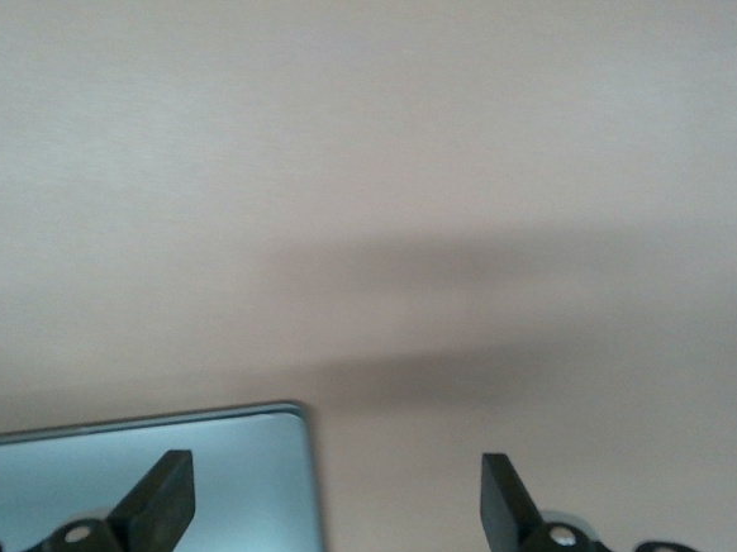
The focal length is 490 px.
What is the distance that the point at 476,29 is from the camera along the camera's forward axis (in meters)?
0.269

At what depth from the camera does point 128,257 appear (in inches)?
10.79

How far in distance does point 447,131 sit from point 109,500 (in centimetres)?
29.1

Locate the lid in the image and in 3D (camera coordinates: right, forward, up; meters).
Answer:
[80,467], at (-0.167, 0.281, -0.111)

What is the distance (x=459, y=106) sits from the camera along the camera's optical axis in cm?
27.5

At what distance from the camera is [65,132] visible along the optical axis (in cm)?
26.1

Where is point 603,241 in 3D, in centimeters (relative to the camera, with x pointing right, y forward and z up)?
(14.2, 29.4, 2.1)

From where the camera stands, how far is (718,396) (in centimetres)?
31.7

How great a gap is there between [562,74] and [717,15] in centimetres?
9.5

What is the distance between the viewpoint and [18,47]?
25.4 cm

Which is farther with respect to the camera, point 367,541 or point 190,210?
point 367,541

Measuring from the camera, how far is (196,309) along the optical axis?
0.924 feet

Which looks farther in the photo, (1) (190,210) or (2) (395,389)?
(2) (395,389)

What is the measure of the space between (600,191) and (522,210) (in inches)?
1.93

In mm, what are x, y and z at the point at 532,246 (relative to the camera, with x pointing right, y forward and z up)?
(98, 291, 18)

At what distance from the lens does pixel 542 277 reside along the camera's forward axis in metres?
0.295

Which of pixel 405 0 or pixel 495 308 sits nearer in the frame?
pixel 405 0

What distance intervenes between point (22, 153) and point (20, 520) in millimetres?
210
